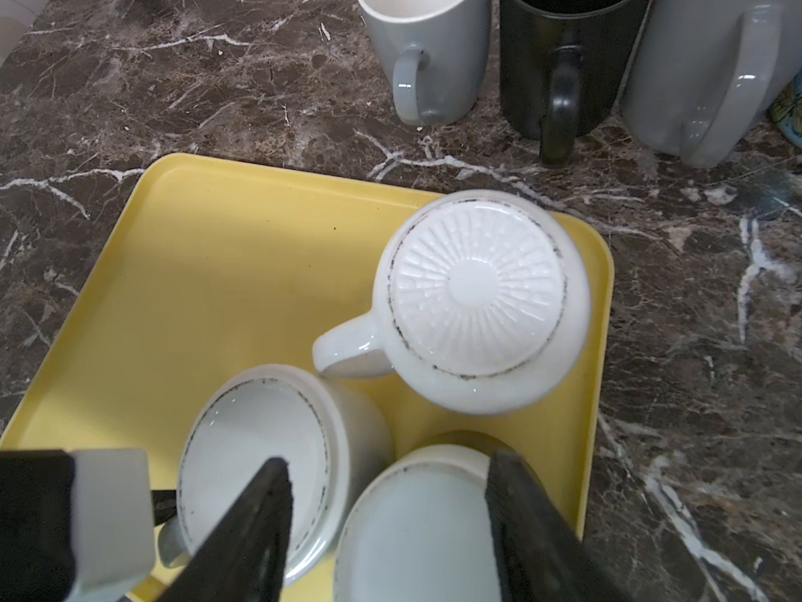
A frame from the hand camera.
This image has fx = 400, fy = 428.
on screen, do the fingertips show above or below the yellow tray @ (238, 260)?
below
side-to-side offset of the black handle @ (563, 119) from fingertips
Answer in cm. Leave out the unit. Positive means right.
+9
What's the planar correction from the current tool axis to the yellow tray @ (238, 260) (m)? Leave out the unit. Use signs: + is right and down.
-0.11, +0.06
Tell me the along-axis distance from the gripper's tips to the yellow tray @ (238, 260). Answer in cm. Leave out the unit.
21
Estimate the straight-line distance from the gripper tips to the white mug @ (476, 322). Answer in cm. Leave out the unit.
8
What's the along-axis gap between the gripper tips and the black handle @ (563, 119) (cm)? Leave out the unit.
15
